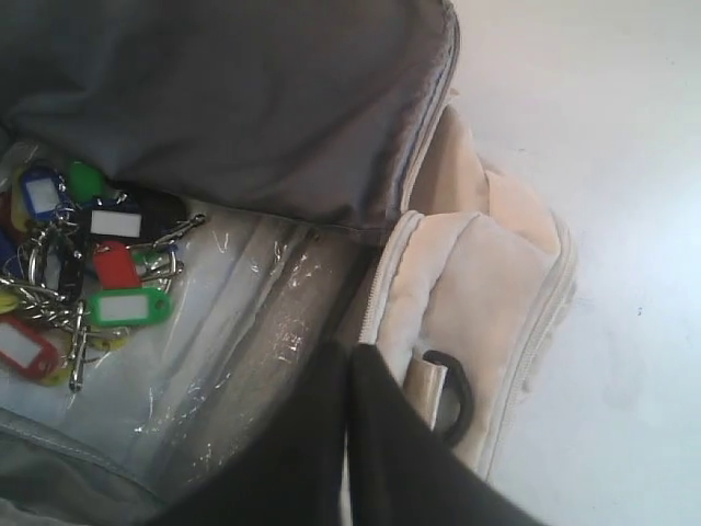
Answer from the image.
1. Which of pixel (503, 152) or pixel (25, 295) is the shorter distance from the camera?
That's pixel (25, 295).
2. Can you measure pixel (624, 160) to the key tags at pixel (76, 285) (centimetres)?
approx 41.0 cm
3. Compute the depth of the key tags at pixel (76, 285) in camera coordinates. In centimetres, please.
That's 30.8 cm.
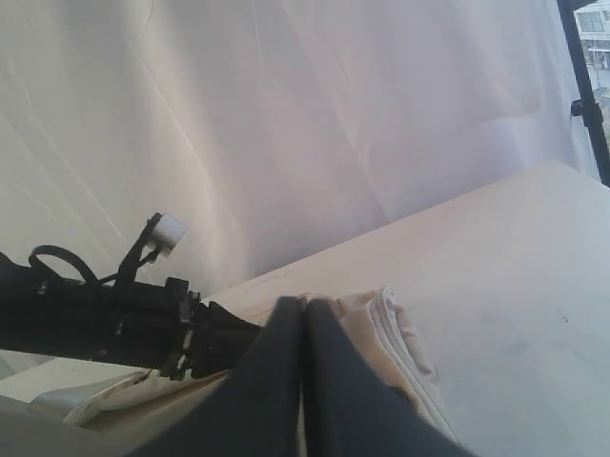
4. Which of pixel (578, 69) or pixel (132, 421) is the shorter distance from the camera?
That's pixel (132, 421).
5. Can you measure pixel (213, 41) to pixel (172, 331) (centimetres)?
approx 40.4 cm
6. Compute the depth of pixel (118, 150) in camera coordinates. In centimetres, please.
That's 65.5 cm.
